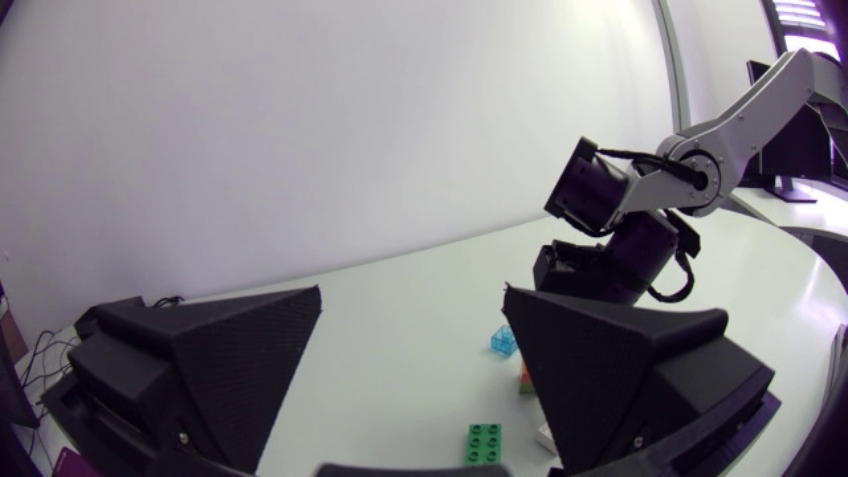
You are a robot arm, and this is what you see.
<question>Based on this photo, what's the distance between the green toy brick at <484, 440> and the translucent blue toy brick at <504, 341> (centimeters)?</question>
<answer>15.0</answer>
